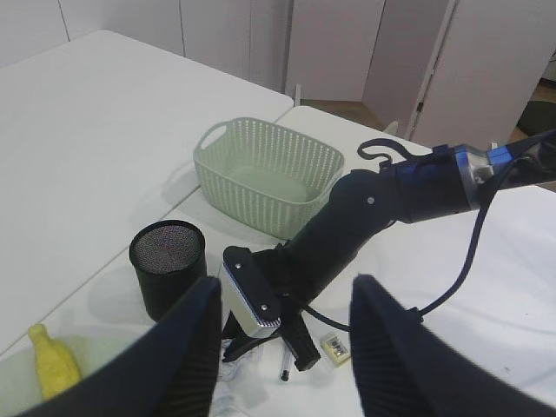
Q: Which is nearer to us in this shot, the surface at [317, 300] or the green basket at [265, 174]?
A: surface at [317, 300]
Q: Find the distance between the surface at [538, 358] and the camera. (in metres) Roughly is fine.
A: 0.52
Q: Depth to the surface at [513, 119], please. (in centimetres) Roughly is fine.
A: 178
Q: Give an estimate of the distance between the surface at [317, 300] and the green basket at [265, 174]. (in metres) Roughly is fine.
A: 0.26
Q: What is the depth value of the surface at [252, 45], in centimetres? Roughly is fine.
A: 176
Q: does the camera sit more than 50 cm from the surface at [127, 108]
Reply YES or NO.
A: YES
